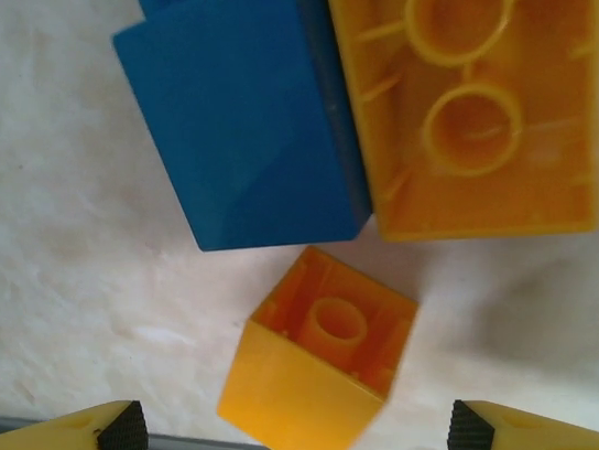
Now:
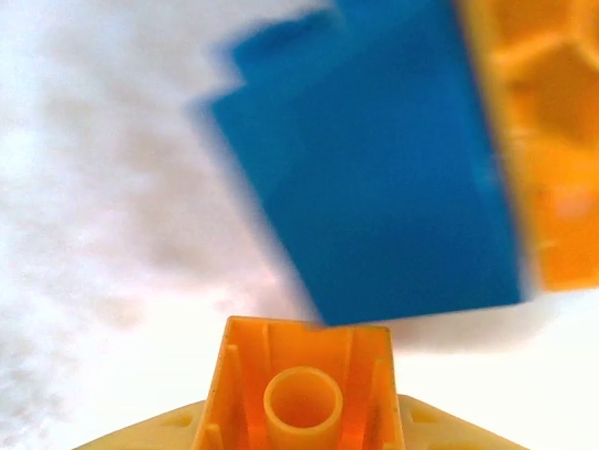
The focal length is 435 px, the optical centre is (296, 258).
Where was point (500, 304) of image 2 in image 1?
[335, 240]
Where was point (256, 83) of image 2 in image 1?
[151, 18]
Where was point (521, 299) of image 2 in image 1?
[350, 237]
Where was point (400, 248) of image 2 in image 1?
[261, 181]
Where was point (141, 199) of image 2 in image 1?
[86, 131]
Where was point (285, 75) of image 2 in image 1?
[177, 15]
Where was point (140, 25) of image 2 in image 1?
out of view
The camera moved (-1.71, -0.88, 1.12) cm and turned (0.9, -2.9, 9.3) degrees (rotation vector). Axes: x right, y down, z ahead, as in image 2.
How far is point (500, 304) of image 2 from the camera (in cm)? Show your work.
Match in image 1: (335, 240)
Lens distortion: small
Corrected for the turn = (335, 240) rotated by (-0.9, 2.9, -9.3) degrees = (354, 239)
Disparity in x = 354 - 500 = -146 px
Pixels from centre = 354 - 296 = 58 px
Depth = (focal length · move right - pixels from centre · move ahead) / disparity = (435 · (-1.71) - 58 · 1.12) / (-146) = (-743.85 - 64.96) / (-146) = -808.81 / (-146) = 5.5 cm
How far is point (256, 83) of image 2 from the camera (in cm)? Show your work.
Match in image 1: (151, 18)
Lens distortion: small
Corrected for the turn = (151, 18) rotated by (-0.9, 2.9, -9.3) degrees = (141, 55)
Disparity in x = 141 - 256 = -115 px
Pixels from centre = 141 - 296 = -155 px
Depth = (focal length · move right - pixels from centre · move ahead) / disparity = (435 · (-1.71) - (-155) · 1.12) / (-115) = (-743.85 - (-173.6)) / (-115) = -570.25 / (-115) = 5.0 cm
